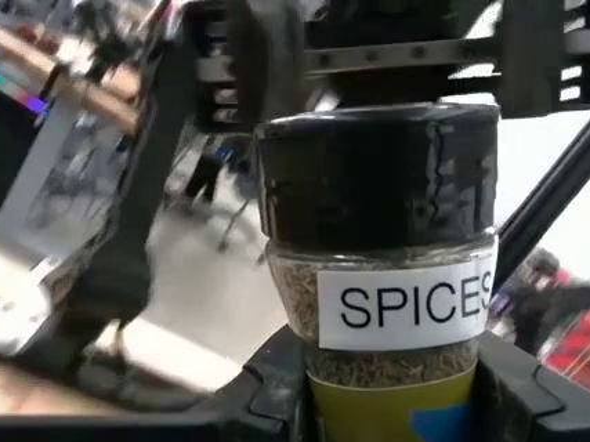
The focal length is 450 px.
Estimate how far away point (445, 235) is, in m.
0.069
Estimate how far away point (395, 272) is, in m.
0.069
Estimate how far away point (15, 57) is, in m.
1.632
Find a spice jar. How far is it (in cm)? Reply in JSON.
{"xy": [379, 173], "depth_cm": 6.6}
